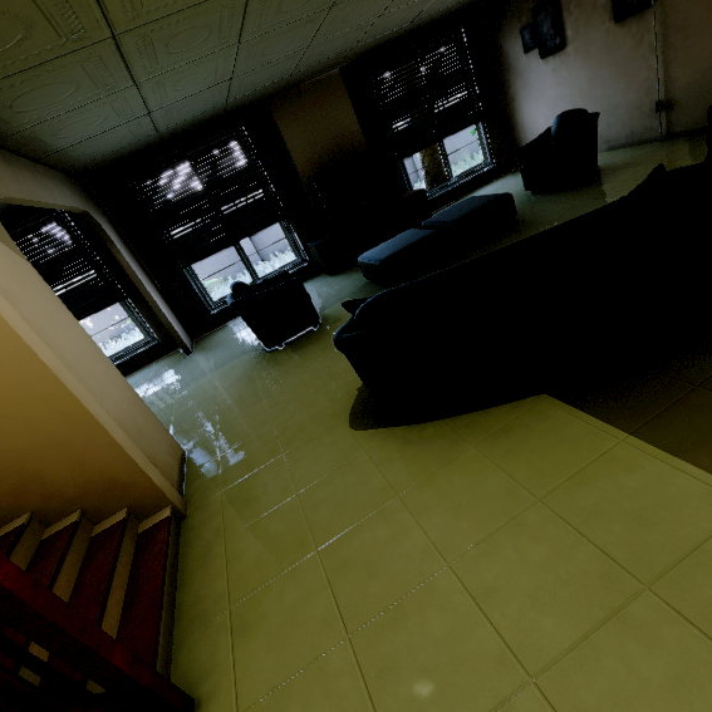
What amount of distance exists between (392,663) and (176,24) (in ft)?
13.3

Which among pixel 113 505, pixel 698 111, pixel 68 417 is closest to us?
pixel 68 417

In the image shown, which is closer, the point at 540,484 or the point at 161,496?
the point at 540,484

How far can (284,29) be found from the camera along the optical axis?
4.05m

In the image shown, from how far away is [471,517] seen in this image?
1.83 metres

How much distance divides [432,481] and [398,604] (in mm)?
651

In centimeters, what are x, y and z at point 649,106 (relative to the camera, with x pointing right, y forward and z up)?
(415, 568, 350)

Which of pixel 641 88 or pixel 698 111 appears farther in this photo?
pixel 641 88

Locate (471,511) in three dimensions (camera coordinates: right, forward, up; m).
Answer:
(0.55, 1.86, -0.74)

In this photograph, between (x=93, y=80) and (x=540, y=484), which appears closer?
(x=540, y=484)

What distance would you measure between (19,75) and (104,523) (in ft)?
9.52

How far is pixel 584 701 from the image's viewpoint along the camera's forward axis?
44.8 inches

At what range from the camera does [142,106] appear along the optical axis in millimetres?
4279

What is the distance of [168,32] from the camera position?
305 cm

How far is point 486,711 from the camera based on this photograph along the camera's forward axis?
1.21 metres

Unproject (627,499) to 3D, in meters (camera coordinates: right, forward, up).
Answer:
(1.12, 1.60, -0.59)

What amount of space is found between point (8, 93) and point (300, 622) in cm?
377

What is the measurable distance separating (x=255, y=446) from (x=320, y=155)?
18.4 feet

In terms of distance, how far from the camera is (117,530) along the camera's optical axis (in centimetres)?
242

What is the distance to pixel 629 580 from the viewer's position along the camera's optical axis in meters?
1.35

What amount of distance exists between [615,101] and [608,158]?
0.82 meters

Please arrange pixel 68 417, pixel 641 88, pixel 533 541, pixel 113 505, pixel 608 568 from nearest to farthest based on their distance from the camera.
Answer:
1. pixel 608 568
2. pixel 533 541
3. pixel 68 417
4. pixel 113 505
5. pixel 641 88

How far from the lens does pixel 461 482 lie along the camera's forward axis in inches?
79.7
